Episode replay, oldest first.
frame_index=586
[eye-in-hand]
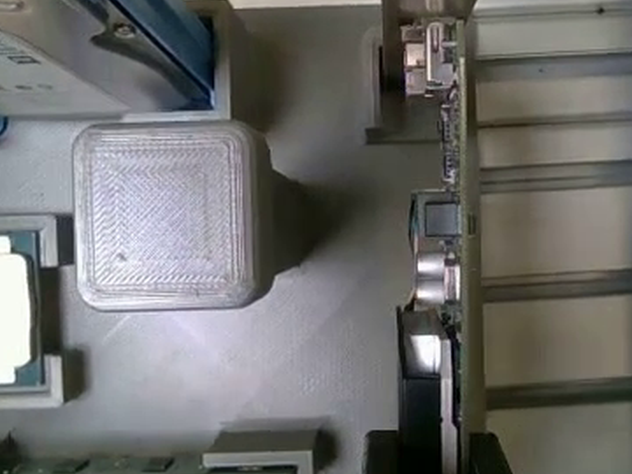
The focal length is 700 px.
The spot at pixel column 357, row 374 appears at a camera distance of 9.5 inches.
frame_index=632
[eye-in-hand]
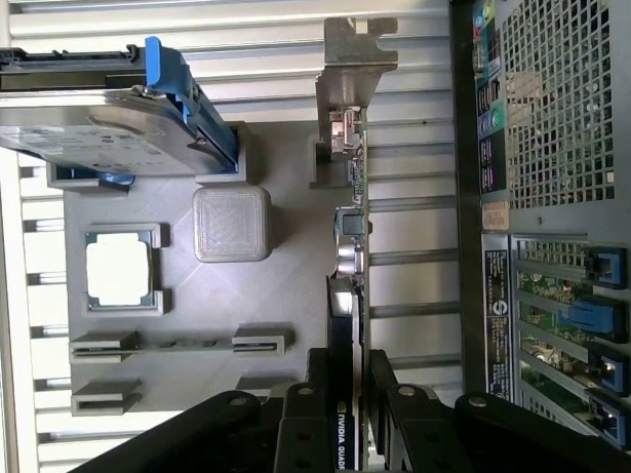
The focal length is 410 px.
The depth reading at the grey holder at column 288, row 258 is 11.5 inches.
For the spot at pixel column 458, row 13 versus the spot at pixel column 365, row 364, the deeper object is the spot at pixel column 458, row 13.
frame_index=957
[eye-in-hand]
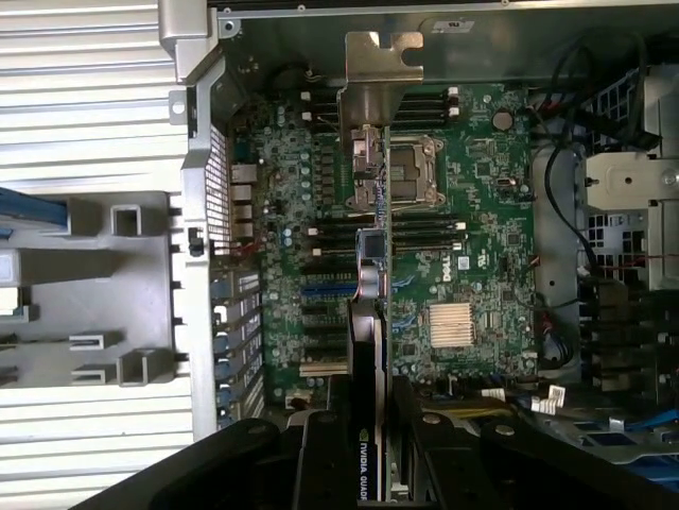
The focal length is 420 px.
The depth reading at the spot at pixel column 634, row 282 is 14.6 inches.
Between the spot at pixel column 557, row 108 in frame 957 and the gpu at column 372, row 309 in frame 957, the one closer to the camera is the gpu at column 372, row 309 in frame 957.
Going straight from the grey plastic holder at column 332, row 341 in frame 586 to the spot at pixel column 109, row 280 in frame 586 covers 5.6 inches.
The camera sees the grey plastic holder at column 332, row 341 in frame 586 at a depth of 9.6 inches.
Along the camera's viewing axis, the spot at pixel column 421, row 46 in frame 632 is 11.6 inches out.
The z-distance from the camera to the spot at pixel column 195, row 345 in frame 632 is 11.3 inches.
